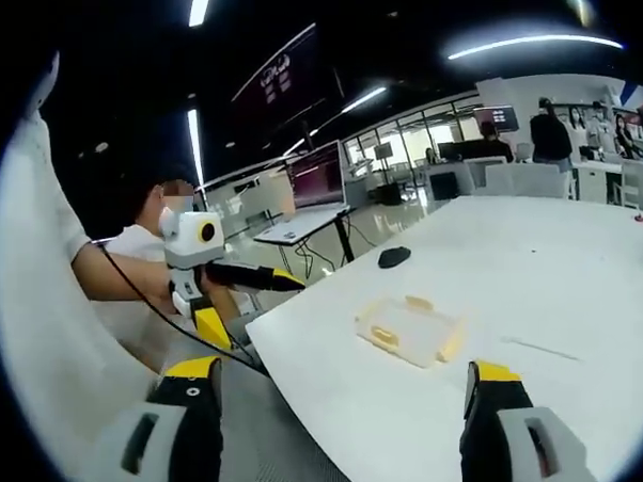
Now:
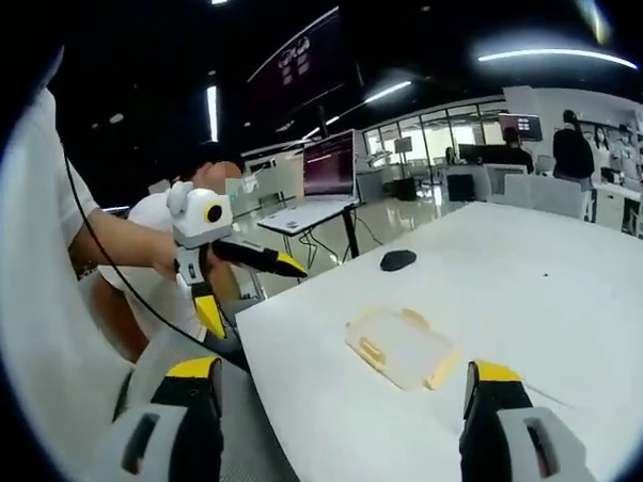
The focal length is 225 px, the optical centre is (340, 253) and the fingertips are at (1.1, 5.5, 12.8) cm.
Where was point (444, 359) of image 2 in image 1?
[451, 334]
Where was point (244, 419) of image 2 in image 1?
[270, 425]
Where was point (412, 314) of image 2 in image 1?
[416, 300]
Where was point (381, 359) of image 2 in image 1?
[394, 341]
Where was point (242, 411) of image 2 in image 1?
[269, 416]
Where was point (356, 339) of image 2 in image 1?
[367, 329]
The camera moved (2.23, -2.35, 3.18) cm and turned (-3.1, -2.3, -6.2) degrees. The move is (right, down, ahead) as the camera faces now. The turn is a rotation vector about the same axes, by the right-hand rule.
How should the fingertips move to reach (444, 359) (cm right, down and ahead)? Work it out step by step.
Match in image 1: (451, 334)
Lens distortion: too large to triangulate
Depth ~ 27.8 cm
Right of the camera ~ 15.2 cm
Down from the camera ~ 15.6 cm
From the fingertips = (right, down, depth) - fingertips = (15.2, 15.6, 27.8) - (1.1, 5.5, 12.8) = (14.1, 10.1, 15.0) cm
Is that point where the fingertips would close? no
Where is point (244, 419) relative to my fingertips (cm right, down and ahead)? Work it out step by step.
Match in image 1: (270, 425)
Lens distortion: too large to triangulate
Depth ~ 22.5 cm
Right of the camera ~ -13.2 cm
Down from the camera ~ 22.9 cm
From the fingertips = (right, down, depth) - fingertips = (-13.2, 22.9, 22.5) - (1.1, 5.5, 12.8) = (-14.3, 17.4, 9.7) cm
Is that point where the fingertips would close? no
